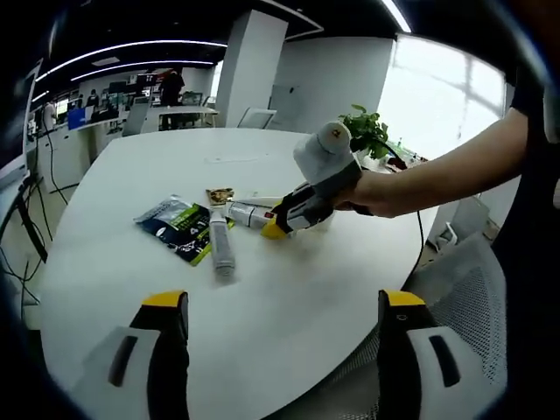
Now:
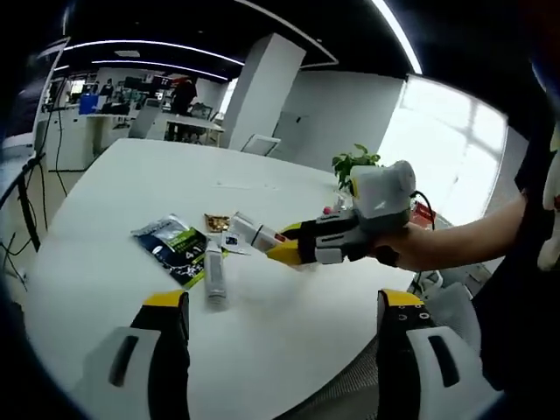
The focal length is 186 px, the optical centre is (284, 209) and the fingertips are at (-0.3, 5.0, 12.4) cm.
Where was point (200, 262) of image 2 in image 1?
[206, 235]
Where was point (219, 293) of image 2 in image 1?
[226, 264]
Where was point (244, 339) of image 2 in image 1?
[257, 309]
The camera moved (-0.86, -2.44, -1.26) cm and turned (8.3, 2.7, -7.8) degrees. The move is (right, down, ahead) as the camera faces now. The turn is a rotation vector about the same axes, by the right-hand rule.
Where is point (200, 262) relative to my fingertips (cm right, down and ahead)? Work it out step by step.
Match in image 1: (206, 235)
Lens distortion: too large to triangulate
Estimated depth: about 28.1 cm
Right of the camera: about -14.0 cm
Down from the camera: about 8.8 cm
From the fingertips = (right, down, depth) - fingertips = (-14.0, 8.8, 28.1) - (-0.3, 5.0, 12.4) = (-13.7, 3.8, 15.7) cm
Would closing now pinch that exact spot? no
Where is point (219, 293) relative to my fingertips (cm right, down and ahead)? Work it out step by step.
Match in image 1: (226, 264)
Lens distortion: too large to triangulate
Estimated depth: about 21.7 cm
Right of the camera: about -8.6 cm
Down from the camera: about 11.1 cm
From the fingertips = (right, down, depth) - fingertips = (-8.6, 11.1, 21.7) - (-0.3, 5.0, 12.4) = (-8.3, 6.1, 9.3) cm
Would closing now pinch that exact spot? no
